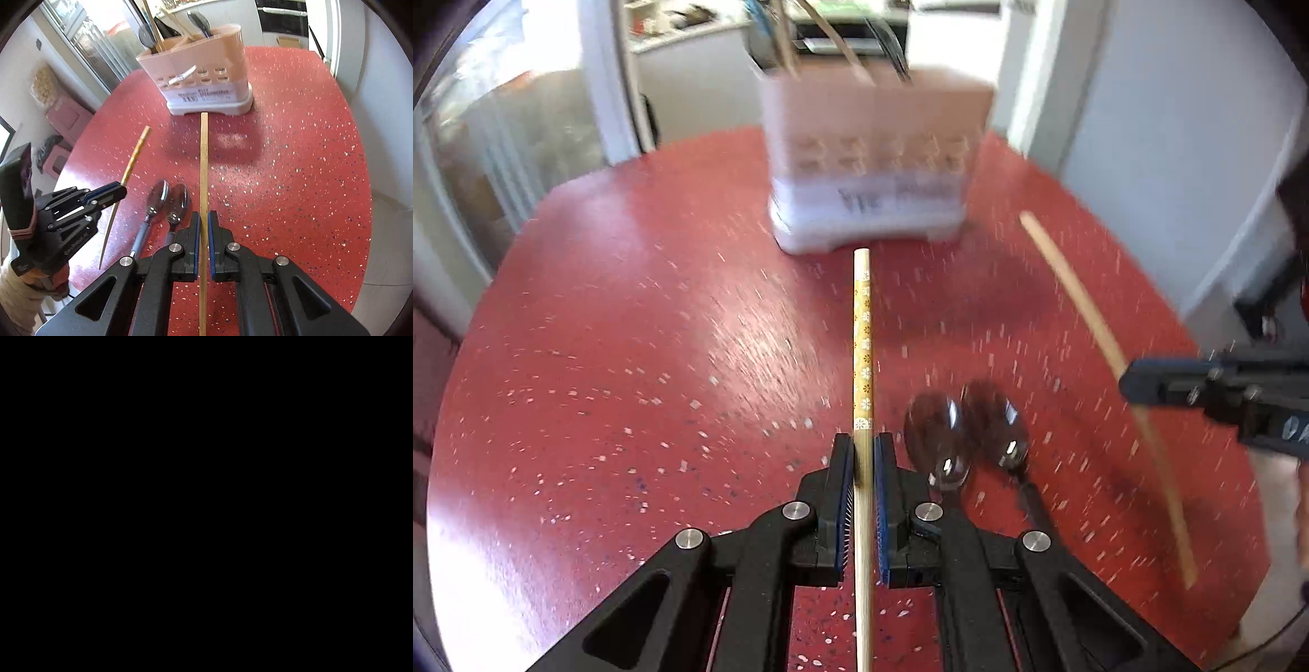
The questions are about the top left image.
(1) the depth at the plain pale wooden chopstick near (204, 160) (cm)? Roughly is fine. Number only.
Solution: 14
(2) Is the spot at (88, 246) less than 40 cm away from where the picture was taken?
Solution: yep
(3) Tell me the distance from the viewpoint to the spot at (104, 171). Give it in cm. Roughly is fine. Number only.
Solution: 29
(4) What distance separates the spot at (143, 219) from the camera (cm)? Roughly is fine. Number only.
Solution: 21
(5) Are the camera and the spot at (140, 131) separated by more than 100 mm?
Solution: yep
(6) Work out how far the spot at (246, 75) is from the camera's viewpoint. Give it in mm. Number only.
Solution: 190
